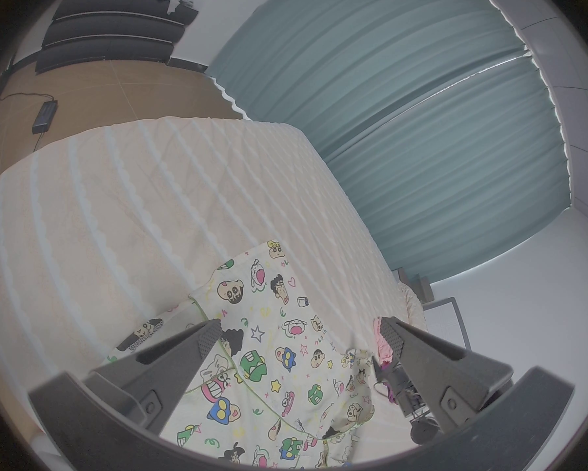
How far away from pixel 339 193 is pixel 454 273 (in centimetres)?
167.8

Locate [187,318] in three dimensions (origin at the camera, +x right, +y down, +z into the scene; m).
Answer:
(-0.149, 0.114, 0.198)

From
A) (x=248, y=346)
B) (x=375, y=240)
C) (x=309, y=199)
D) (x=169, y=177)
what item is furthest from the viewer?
(x=375, y=240)

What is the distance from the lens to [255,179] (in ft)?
1.50

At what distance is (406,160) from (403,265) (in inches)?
42.55

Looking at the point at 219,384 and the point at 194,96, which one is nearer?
the point at 219,384

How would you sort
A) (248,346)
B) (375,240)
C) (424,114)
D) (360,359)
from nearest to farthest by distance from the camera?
(248,346) → (360,359) → (424,114) → (375,240)

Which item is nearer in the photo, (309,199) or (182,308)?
(182,308)

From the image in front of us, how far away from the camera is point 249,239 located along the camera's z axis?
1.147 ft

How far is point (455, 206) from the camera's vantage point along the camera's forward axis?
111.4 centimetres

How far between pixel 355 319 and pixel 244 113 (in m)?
1.88

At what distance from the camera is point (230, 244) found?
1.020 feet

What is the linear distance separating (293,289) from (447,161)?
60.98 inches

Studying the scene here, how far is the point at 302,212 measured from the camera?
56.2 cm

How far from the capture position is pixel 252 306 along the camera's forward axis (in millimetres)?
281

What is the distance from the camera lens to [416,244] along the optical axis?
56.63 inches

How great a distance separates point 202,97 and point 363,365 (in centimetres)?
201.1

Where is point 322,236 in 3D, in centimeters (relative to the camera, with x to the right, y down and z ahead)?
(10.2, 0.5, 59.7)

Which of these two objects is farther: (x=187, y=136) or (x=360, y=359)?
(x=360, y=359)

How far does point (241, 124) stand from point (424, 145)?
1.33 metres

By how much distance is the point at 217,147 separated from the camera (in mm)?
393

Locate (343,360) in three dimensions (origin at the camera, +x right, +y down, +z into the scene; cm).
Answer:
(12.9, 33.3, 37.6)

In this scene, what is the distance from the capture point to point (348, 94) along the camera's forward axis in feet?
3.45
